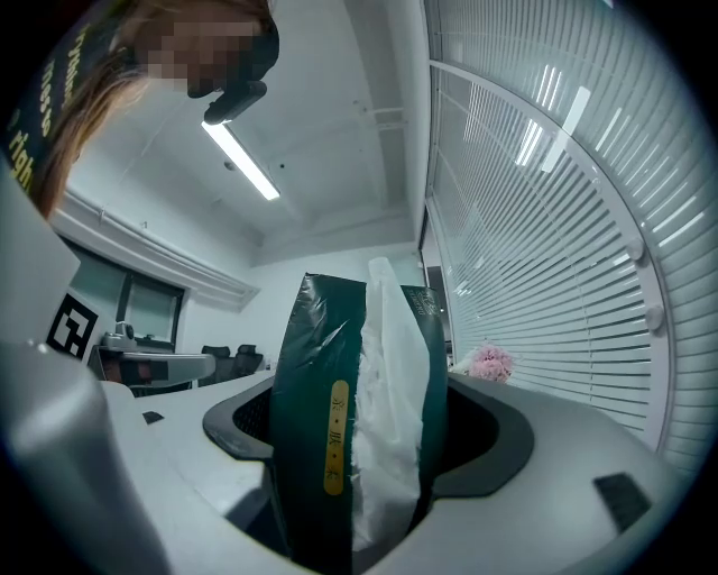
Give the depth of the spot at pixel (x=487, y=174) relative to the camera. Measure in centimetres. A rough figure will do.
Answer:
approx. 50 cm
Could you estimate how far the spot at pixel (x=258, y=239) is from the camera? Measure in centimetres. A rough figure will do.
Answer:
approx. 336 cm
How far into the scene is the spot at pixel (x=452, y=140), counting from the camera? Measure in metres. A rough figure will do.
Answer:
approx. 0.69 m
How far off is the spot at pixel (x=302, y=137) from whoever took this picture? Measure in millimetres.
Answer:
approx. 1727 mm
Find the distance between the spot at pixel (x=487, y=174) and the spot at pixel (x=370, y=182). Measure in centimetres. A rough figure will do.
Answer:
approx. 246 cm
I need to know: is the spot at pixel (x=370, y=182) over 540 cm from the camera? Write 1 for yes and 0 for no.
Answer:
0
